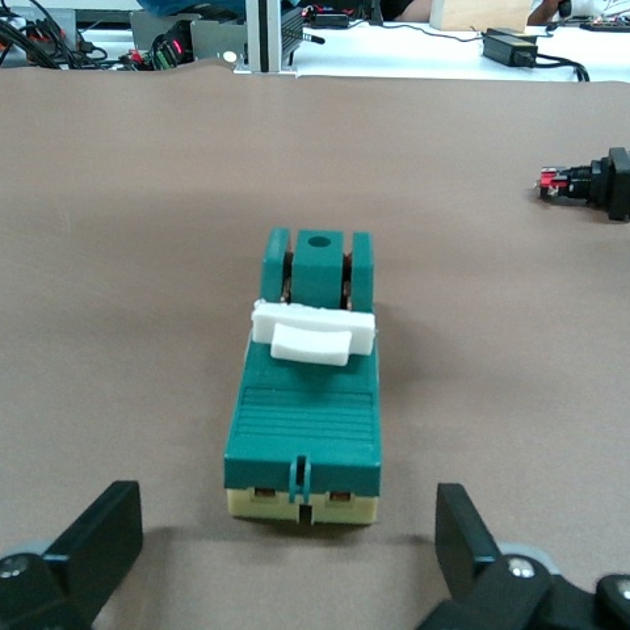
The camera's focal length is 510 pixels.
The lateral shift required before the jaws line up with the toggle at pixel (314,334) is 0.8 cm right.
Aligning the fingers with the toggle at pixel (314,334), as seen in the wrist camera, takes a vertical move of 5.9 cm up.
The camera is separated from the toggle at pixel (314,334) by 15.5 cm.
